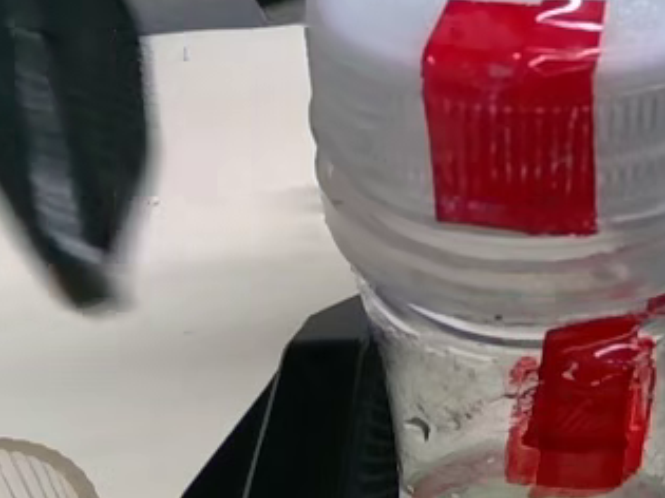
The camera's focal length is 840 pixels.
Locate the cap with one point. x=543, y=83
